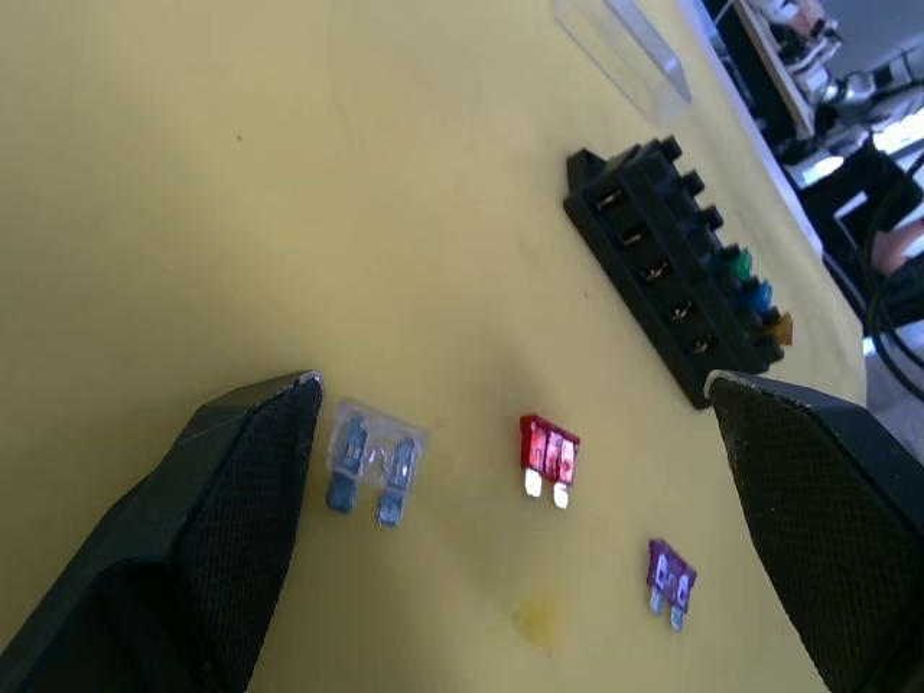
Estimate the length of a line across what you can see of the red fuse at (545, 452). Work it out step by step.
Real size ≈ 1.7 cm
Edges: (538, 496), (551, 425)
Size in pixels = √((551 − 538)² + (496 − 425)²) = 72 px
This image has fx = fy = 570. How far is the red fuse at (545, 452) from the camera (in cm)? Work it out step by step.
Depth = focal length × real size ÷ size in pixels = 570 × 1.7 ÷ 72 = 13.5 cm
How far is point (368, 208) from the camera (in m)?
0.124
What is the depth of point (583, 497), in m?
0.143
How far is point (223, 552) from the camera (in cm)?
6.2
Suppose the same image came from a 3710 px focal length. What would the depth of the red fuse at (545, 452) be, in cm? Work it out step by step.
Depth = focal length × real size ÷ size in pixels = 3710 × 1.7 ÷ 72 = 87.6 cm
